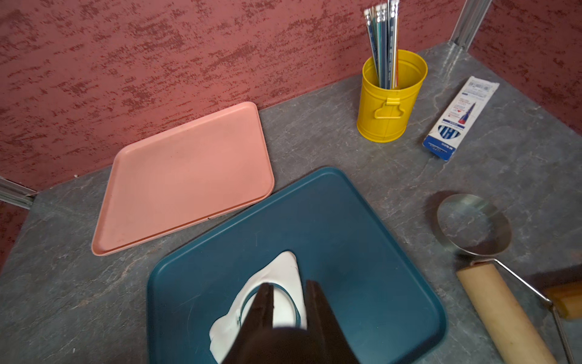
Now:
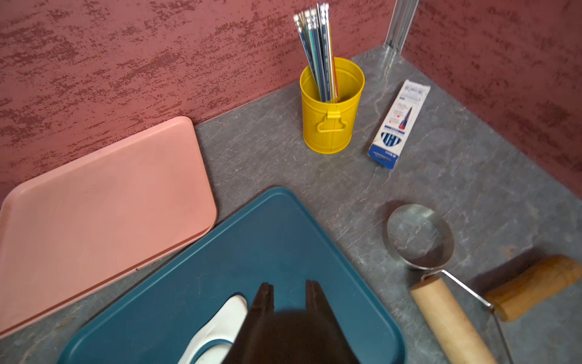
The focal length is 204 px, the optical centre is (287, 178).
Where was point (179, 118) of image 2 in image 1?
[246, 103]
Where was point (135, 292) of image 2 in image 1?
[206, 236]
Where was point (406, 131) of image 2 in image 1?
[467, 126]
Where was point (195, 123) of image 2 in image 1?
[259, 108]
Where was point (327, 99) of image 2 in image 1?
[387, 87]
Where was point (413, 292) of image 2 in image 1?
[459, 273]
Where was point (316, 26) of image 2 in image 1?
[385, 19]
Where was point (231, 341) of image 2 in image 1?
[282, 286]
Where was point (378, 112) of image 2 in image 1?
[436, 107]
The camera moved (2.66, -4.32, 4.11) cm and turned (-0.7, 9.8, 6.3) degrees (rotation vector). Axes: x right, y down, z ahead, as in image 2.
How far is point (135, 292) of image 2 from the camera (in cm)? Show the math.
Same point in image 1: (206, 236)
Lens distortion: small, but non-square pixels can throw off triangulation
Estimated depth ≈ 29.5 cm
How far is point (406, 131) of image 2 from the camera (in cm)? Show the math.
Same point in image 1: (467, 126)
Lens distortion: small
Corrected for the turn = (467, 126) rotated by (0.7, -9.8, -6.3) degrees = (407, 114)
Disparity in y = 114 - 131 = -17 px
Pixels from centre = 114 - 178 = -64 px
Depth = (focal length * move down - pixels from centre * move ahead) / disparity = (204 * (-4.32) - (-64) * 4.11) / (-17) = (-881.28 - (-263.04)) / (-17) = -618.24 / (-17) = 36.4 cm
